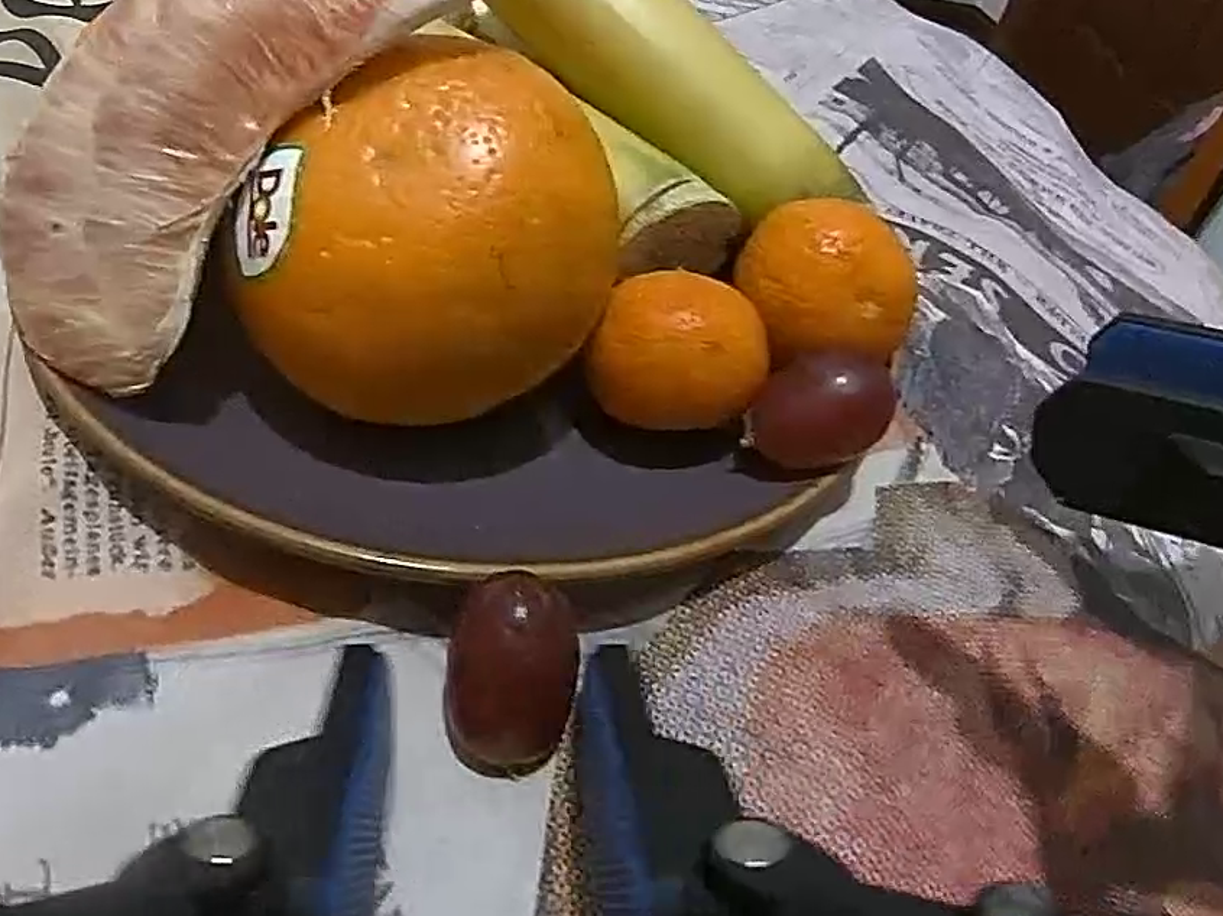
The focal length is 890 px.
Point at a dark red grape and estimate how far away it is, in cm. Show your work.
Position in the image: (823, 408)
Endpoints: (821, 351), (821, 468)
Span in the image = 468 − 351 = 117 px
Actual span ≈ 2.0 cm
Distance = focal length × actual span / span in the image = 890 × 2.0 / 117 = 15.2 cm
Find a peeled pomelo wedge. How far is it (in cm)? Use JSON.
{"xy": [181, 81], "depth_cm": 12.0}
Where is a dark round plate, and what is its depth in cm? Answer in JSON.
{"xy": [542, 486], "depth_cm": 15.3}
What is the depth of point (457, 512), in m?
0.14
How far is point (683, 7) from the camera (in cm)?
18.5
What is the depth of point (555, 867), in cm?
10.9
